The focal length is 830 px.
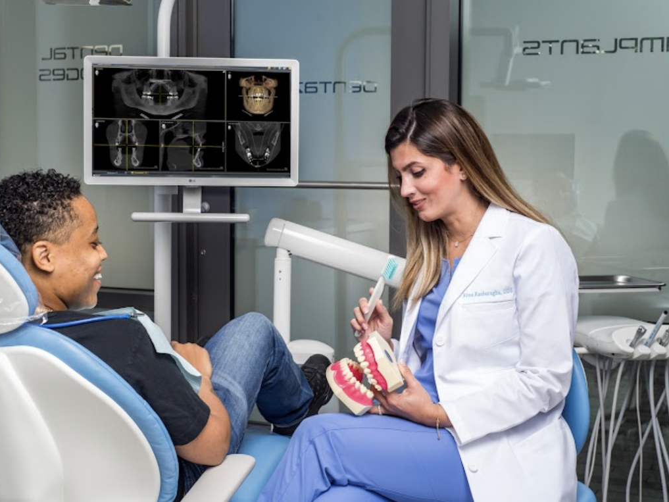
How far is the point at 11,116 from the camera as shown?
9.80ft

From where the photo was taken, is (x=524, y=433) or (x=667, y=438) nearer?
(x=524, y=433)

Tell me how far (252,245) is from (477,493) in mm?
1583

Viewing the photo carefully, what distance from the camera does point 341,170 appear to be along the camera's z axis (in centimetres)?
272

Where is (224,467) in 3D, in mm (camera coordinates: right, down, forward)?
(-174, 342, 1316)

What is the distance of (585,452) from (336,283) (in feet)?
3.07

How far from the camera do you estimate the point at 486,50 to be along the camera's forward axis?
8.37ft

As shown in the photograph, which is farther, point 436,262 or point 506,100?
point 506,100

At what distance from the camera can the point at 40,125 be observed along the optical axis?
2960 millimetres

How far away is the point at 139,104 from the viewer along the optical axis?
2.44 m

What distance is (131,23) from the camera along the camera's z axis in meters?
2.83

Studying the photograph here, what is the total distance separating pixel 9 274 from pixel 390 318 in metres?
0.93

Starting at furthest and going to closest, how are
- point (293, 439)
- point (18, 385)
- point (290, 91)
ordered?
point (290, 91)
point (293, 439)
point (18, 385)

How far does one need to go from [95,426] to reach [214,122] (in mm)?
1422

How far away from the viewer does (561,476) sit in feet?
4.65

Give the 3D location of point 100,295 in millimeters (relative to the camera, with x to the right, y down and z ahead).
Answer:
(-827, 156, 2946)

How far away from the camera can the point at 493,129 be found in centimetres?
255

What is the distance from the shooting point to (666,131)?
2.40m

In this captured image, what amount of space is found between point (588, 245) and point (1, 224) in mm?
1730

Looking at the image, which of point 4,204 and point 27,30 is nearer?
point 4,204

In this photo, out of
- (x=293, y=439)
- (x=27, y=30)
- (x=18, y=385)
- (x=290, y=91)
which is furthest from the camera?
(x=27, y=30)

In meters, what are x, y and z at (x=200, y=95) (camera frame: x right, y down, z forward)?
(-0.39, -0.46, 2.45)

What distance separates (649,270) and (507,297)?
1.12m
